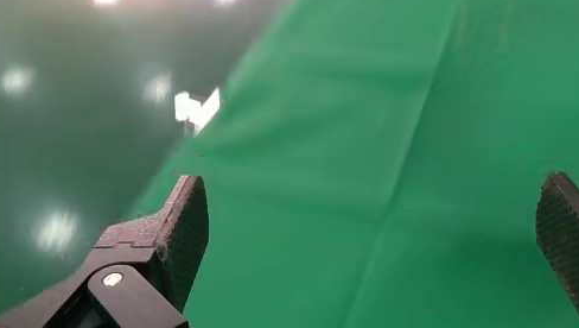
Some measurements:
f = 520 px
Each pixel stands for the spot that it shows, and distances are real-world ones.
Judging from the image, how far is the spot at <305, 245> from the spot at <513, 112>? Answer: My estimate is 12.6 inches.
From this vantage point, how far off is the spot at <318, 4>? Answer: The camera is 32.6 inches from the spot at <318, 4>.
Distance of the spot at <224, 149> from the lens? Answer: Approximately 25.1 inches.
